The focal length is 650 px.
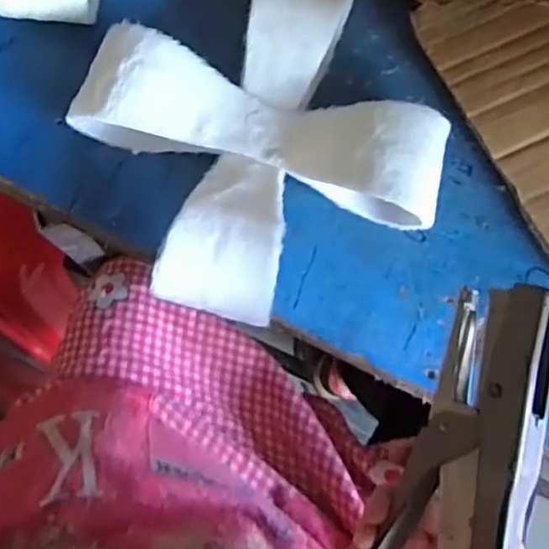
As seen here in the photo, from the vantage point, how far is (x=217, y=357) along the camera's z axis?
601 millimetres

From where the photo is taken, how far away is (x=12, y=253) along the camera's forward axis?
0.695 metres

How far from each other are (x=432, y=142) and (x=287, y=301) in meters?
0.154

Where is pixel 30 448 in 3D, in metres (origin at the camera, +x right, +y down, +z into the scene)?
(-0.177, 0.120, 0.504)

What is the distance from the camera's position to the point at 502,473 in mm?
352

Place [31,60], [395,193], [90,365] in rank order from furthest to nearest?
[90,365]
[31,60]
[395,193]

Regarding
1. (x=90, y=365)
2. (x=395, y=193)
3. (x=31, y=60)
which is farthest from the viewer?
(x=90, y=365)

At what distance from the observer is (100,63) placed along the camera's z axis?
446mm

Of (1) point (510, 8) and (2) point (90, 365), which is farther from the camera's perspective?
(2) point (90, 365)

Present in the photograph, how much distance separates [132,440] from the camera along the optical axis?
1.666ft

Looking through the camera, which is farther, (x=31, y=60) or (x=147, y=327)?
(x=147, y=327)

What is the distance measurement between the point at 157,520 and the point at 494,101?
1.293ft

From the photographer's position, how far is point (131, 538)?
47.2cm

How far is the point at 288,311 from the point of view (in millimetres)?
478

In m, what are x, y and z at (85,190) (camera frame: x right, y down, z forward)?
(-0.143, -0.066, 0.486)

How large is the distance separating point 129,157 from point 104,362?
18.1cm

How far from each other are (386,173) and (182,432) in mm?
257

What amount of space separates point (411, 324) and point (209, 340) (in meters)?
0.199

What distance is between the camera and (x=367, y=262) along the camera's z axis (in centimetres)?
48.8

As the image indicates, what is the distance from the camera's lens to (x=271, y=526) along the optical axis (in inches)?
19.14

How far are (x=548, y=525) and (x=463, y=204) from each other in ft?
3.451

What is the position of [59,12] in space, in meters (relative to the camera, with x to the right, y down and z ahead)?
(-0.165, -0.202, 0.466)
